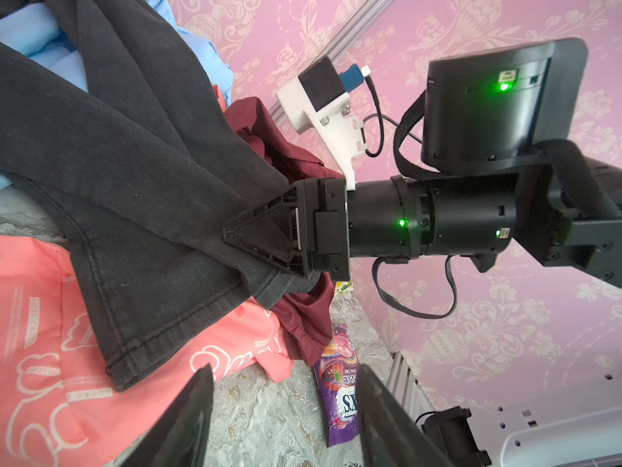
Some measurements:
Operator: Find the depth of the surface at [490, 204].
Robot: Roughly 17.6 centimetres.
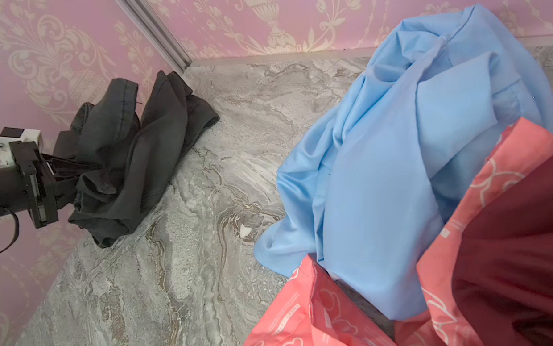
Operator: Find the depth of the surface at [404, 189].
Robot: Roughly 22.4 centimetres.
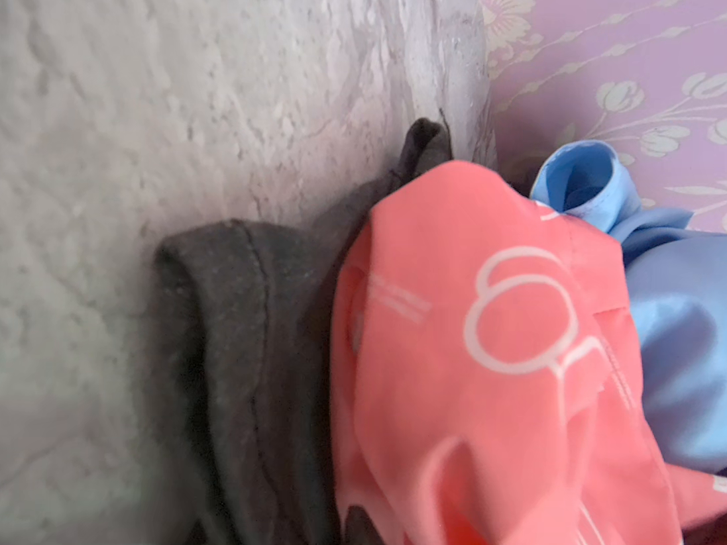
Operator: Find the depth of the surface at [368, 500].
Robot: Roughly 9.4 centimetres.
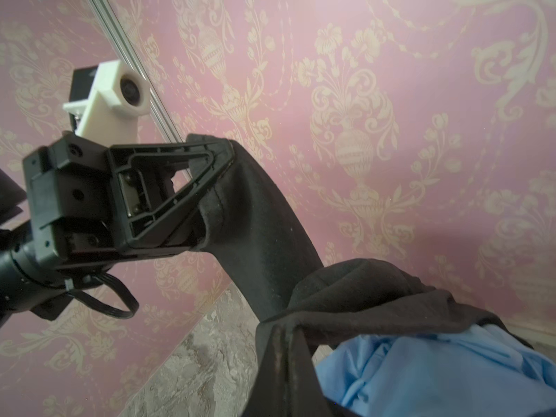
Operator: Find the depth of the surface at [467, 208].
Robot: Roughly 40.5 centimetres.
